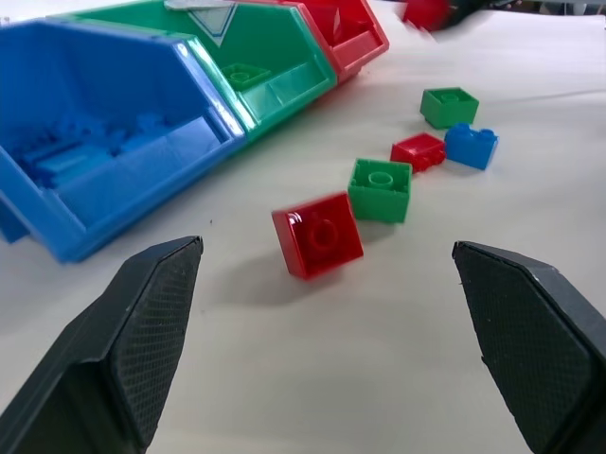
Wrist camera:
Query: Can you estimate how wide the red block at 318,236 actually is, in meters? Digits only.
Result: 0.04
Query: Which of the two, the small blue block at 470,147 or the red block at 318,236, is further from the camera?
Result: small blue block
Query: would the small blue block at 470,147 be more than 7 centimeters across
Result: no
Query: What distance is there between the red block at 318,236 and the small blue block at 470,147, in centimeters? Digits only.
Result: 15
